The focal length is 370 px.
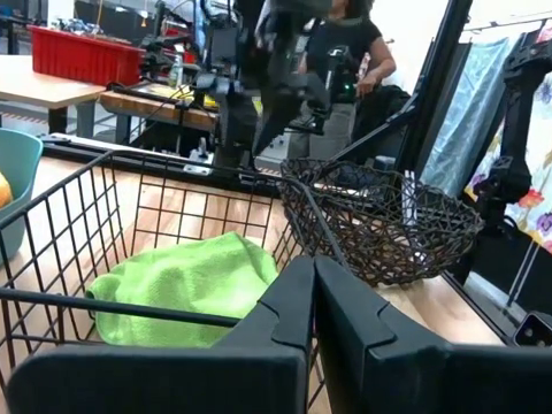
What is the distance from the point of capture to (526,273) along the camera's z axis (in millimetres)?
2290

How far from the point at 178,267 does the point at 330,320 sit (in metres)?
0.29

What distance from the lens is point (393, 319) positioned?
68 millimetres

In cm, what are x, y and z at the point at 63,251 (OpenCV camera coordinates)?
(-23.5, 4.9, 41.3)

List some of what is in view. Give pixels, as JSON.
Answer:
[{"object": "wire basket", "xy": [39, 292]}]

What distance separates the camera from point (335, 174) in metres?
0.74

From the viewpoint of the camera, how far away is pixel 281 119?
18.26 inches

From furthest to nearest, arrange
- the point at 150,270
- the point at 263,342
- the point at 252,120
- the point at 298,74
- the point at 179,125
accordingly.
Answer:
the point at 179,125 > the point at 252,120 > the point at 298,74 > the point at 150,270 > the point at 263,342

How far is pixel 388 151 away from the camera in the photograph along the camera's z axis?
0.78m

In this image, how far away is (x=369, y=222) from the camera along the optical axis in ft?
1.51

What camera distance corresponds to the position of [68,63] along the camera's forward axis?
1.85m

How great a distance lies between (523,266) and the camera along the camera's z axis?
2312 mm

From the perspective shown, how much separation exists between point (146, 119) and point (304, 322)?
76.95 inches

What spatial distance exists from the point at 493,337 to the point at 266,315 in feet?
1.57

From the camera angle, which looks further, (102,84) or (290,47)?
(102,84)

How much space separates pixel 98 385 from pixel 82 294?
0.37 metres

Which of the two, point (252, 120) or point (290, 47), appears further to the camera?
point (252, 120)

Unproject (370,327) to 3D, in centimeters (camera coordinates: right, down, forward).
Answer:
(1.7, 2.1, 6.5)
